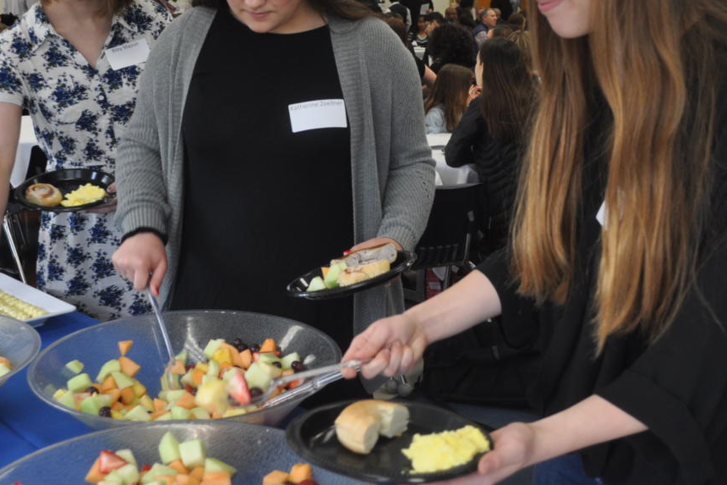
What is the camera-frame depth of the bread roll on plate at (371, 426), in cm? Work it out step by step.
Opposite edges: (333, 426), (408, 426)
Actual size across the view: about 6.9 cm
Size in pixels = 408 - 333 = 75 px
Focal length: about 890 px
Distance from the camera = focal length * actual size / size in pixels = 890 * 6.9 / 75 = 81.9 cm
